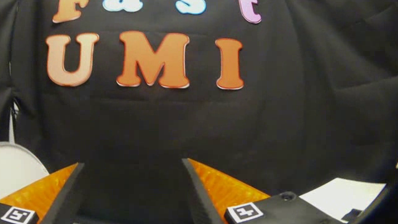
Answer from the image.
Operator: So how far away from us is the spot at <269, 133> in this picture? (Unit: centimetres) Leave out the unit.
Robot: 127.1
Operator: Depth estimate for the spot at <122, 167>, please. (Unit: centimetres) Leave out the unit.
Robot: 107.2
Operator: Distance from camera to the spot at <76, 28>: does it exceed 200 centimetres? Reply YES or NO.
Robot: NO.
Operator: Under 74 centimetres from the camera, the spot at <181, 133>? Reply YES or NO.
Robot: NO.
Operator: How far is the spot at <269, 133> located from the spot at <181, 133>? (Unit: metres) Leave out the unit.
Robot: 0.587
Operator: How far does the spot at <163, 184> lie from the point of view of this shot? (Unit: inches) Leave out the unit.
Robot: 44.3
